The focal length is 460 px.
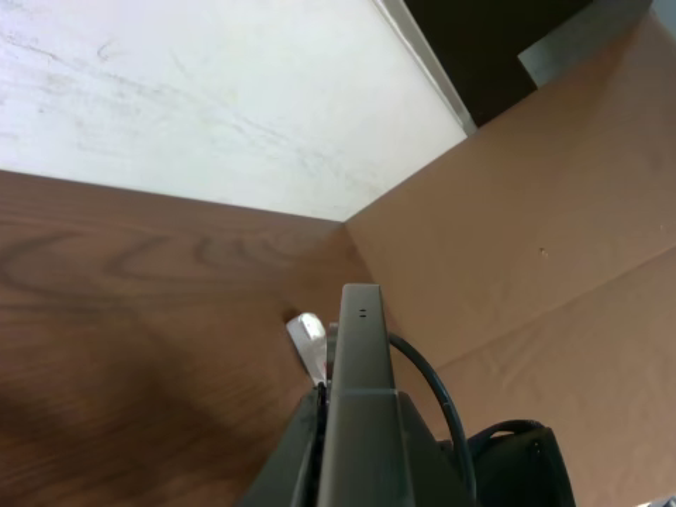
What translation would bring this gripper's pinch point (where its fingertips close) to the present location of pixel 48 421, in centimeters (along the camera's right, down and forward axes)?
(-22.4, 9.3, 26.4)

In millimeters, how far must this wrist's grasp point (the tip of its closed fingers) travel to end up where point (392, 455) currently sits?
28

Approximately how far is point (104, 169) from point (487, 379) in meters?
0.81

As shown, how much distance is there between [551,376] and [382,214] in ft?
1.68

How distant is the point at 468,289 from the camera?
0.99m

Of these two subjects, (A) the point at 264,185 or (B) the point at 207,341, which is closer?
(B) the point at 207,341

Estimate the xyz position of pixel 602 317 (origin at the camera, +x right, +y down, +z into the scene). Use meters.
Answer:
(0.517, 0.126, 0.856)

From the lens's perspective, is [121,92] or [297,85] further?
[297,85]

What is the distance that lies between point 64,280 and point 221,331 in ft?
0.62

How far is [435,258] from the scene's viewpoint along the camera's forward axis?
3.356 ft

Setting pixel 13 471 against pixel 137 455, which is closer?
pixel 13 471

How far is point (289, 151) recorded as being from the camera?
68.0cm

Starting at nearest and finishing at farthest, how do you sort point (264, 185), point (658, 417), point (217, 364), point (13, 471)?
point (13, 471), point (217, 364), point (264, 185), point (658, 417)

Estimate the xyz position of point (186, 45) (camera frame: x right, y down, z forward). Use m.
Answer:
(-0.134, -0.185, 0.416)

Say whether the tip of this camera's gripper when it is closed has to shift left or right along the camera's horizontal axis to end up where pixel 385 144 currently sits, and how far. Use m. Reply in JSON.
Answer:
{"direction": "right", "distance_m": 0.081}

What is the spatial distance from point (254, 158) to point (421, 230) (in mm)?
501

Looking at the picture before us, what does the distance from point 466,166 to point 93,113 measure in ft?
2.47

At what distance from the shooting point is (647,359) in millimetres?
817

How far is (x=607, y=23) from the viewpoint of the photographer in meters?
0.85

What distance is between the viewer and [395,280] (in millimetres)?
1069

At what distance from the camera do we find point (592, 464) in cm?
85.5

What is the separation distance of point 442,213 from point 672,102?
0.48 meters

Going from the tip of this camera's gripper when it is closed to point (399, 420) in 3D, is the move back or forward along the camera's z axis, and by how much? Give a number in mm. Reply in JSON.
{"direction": "back", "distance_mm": 17}

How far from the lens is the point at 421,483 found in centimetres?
6.1

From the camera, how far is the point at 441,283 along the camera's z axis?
1016 mm

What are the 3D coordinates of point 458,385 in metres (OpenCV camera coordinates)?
(0.266, 0.290, 0.990)

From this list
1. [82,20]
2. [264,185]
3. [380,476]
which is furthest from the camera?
[264,185]
